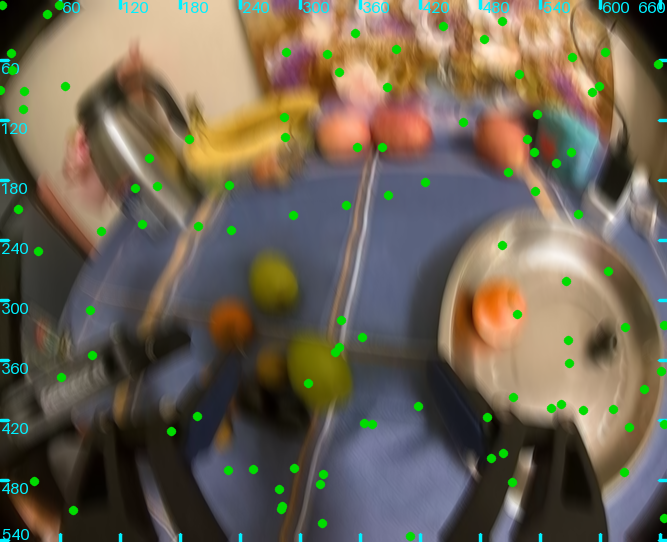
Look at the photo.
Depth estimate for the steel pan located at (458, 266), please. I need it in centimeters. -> 15.5
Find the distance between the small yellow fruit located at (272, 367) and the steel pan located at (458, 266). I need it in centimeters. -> 14.3
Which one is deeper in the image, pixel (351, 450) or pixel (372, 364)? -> pixel (372, 364)
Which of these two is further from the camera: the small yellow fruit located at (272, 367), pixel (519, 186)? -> pixel (519, 186)
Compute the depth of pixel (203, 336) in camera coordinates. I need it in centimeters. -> 21.2
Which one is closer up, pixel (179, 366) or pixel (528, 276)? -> pixel (528, 276)
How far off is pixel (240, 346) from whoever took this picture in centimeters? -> 18.8
